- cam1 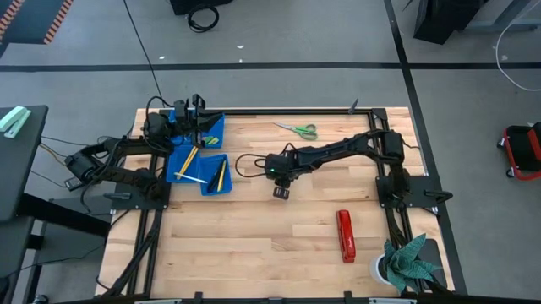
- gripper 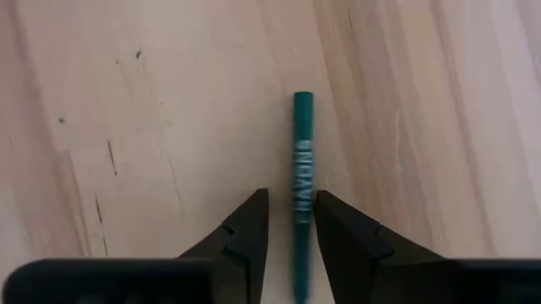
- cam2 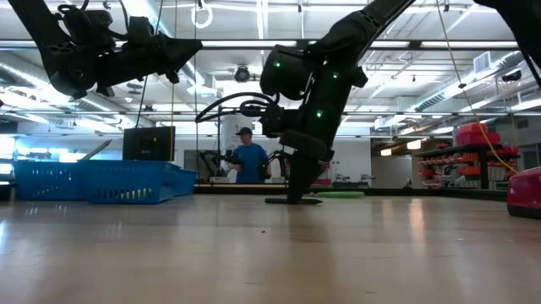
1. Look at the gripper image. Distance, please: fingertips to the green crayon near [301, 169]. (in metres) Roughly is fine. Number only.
0.02
